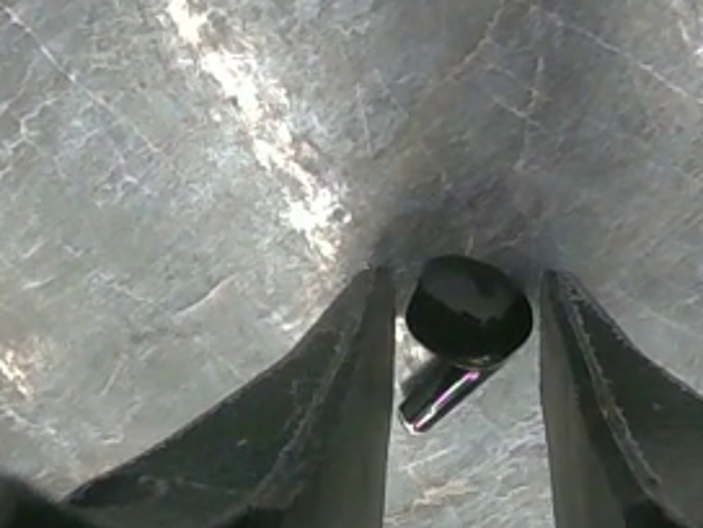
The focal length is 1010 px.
Q: How far off is the surface at (678, 84) from whoever took this picture (millimetres)? Digits only.
A: 133
Q: How far off is the surface at (208, 298) from whoever took this picture (millimetres)? Digits only.
A: 160
Q: How far off is the surface at (109, 24) from whoever took this picture (millimetres)? Digits only.
A: 142
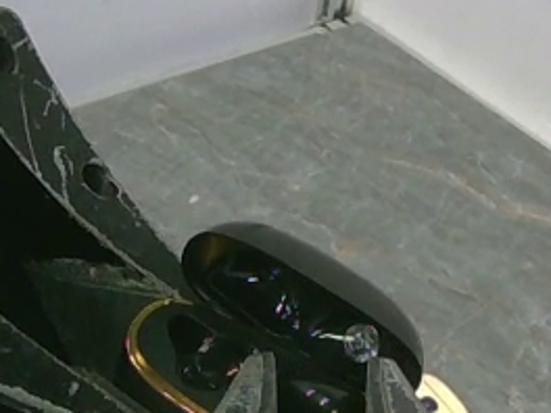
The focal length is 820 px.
Q: How far off is the surface at (435, 355) from whoever took this picture (millimetres)? Digits only.
A: 554
Q: How far off is the surface at (541, 297) from whoever took this picture (millimetres)? Digits only.
A: 609
Q: How far off is the surface at (499, 71) from whoever took this picture (millimetres)? Digits only.
A: 818
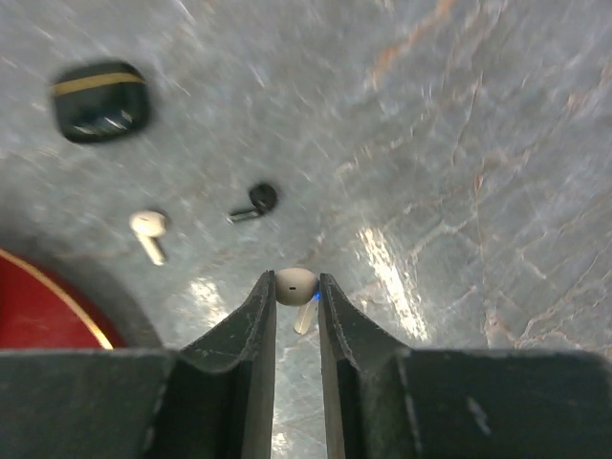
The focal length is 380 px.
Q: How far off is the surface at (569, 72) from whoever took this picture (millimetres)? Digits only.
A: 207
Q: How far off is the surface at (394, 323) from whoever took this picture (millimetres)? Digits only.
A: 215
Q: How far off is the surface at (559, 67) from whoever took this picture (millimetres)? Digits only.
A: 208
